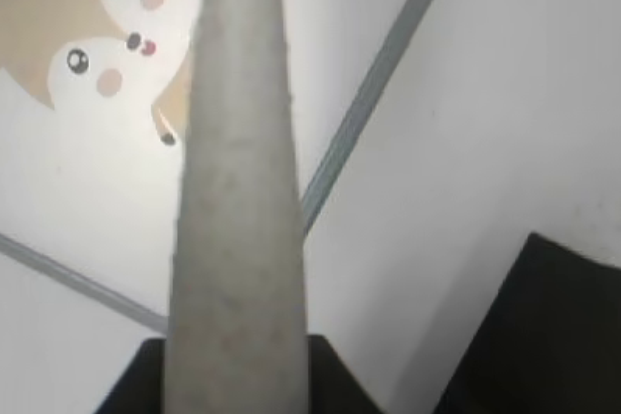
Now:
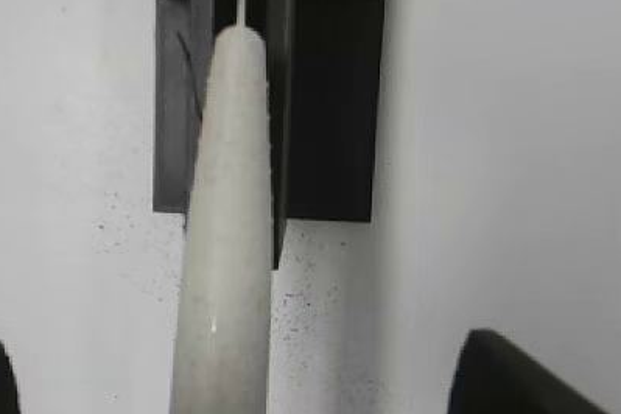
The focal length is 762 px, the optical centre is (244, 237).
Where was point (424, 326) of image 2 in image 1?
out of view
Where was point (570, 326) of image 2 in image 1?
out of view
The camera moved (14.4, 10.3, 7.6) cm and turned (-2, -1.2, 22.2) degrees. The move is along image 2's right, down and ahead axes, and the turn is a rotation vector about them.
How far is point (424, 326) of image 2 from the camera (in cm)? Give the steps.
Match in image 1: out of view, so can't triangulate
Depth by eye ≈ 28.5 cm
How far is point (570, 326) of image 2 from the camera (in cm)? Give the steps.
Match in image 1: out of view, so can't triangulate
Depth by eye ≈ 28.1 cm
